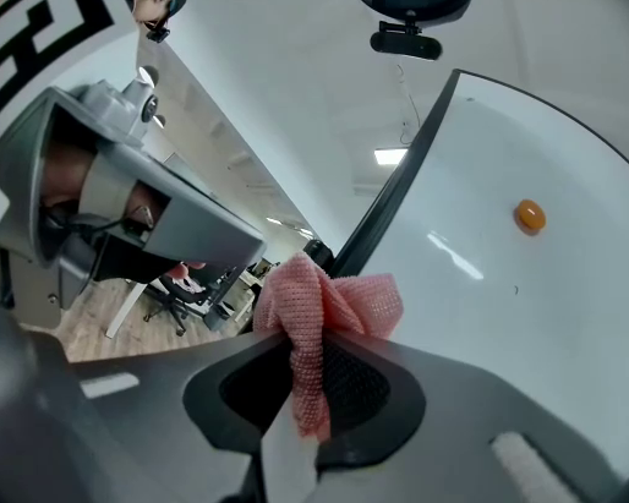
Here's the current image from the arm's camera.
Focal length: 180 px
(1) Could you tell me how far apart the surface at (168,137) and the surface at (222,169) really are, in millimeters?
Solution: 2012 mm
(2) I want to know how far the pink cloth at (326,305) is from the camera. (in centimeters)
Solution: 10.2 cm
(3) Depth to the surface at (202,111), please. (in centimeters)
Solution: 314.3 cm
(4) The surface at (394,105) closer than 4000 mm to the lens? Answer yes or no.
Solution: yes
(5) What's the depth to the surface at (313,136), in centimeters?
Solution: 267.1 cm
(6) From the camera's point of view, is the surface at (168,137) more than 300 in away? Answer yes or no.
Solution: no
